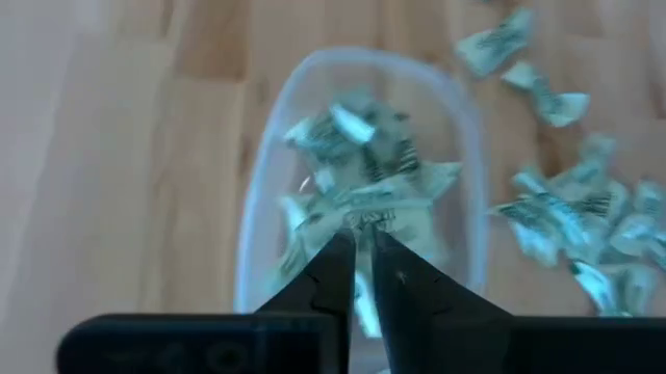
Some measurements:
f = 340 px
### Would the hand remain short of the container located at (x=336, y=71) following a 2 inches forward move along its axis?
Yes

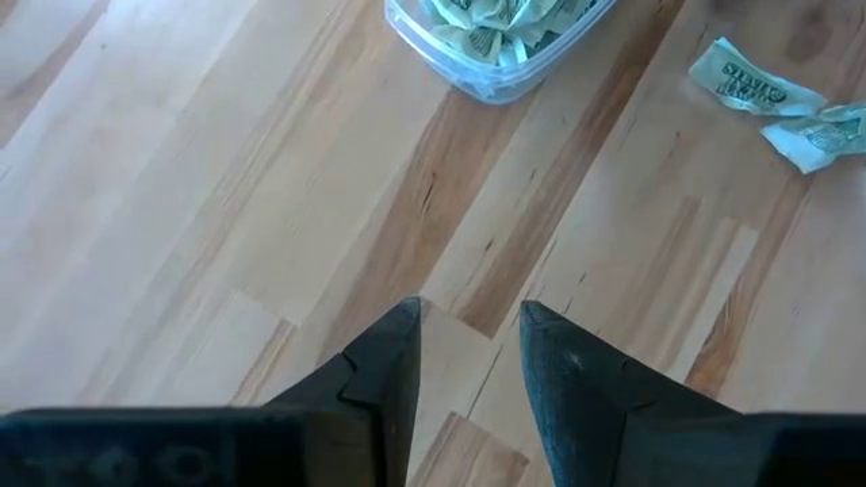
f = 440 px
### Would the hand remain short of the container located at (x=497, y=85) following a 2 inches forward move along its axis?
Yes

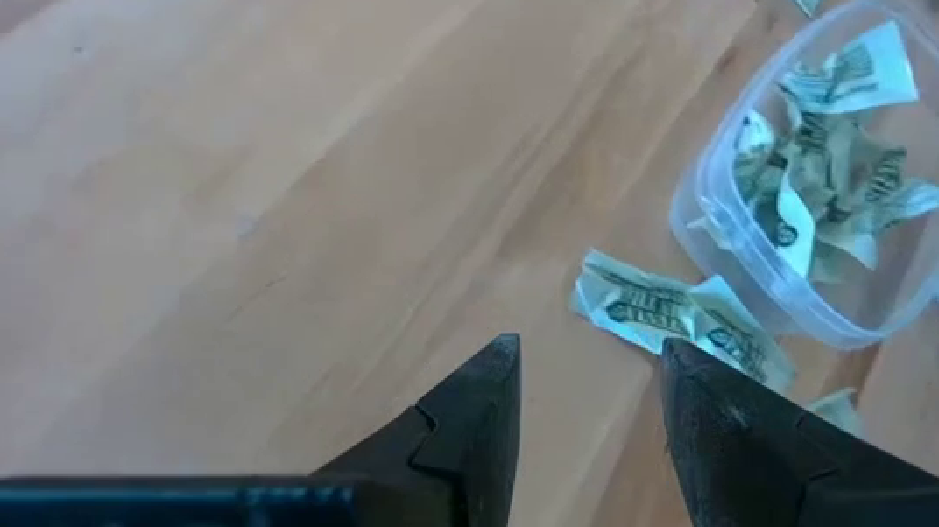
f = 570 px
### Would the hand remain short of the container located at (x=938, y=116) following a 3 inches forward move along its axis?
Yes

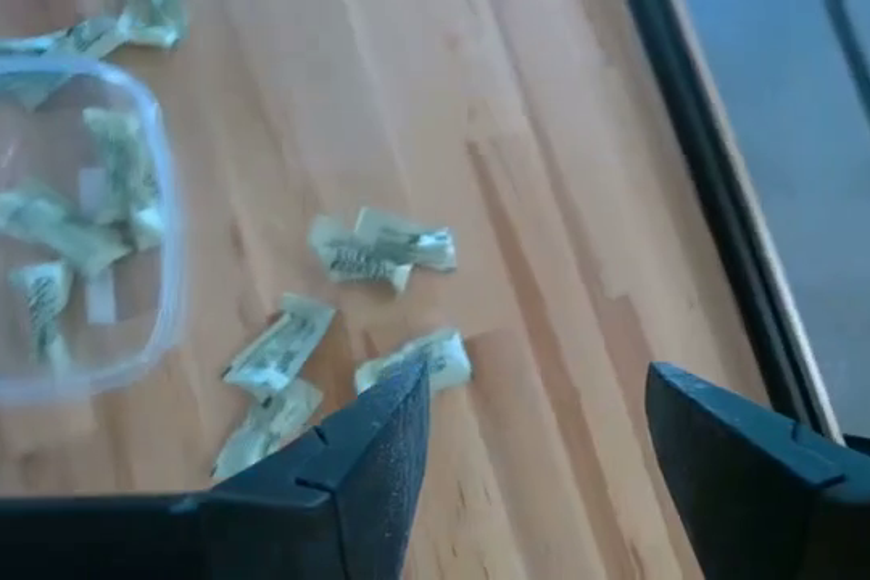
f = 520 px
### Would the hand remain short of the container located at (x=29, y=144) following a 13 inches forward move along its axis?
No

